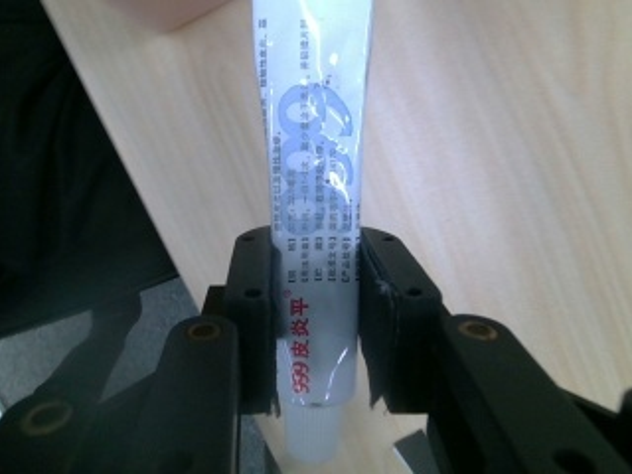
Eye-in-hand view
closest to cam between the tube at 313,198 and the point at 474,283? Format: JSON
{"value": "tube at 313,198"}
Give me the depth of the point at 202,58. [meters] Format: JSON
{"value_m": 0.229}
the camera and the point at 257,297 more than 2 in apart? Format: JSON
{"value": true}
